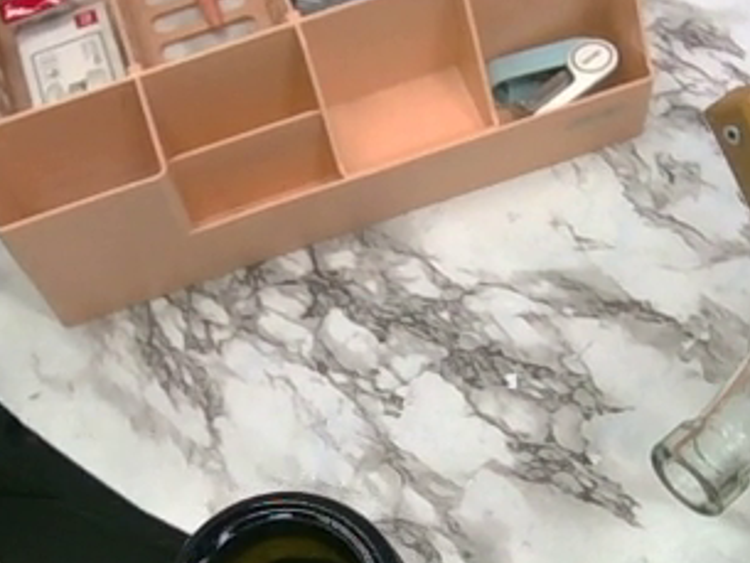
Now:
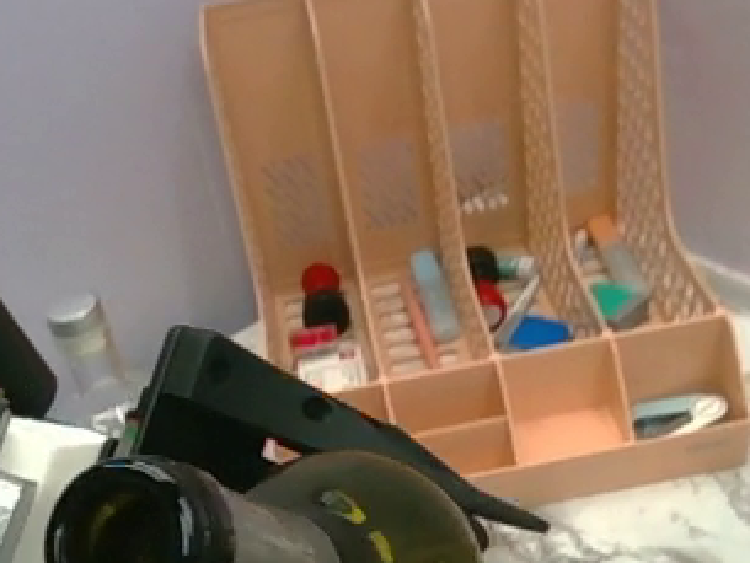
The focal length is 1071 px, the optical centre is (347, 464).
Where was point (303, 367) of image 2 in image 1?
[26, 49]
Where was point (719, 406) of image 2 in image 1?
[607, 57]
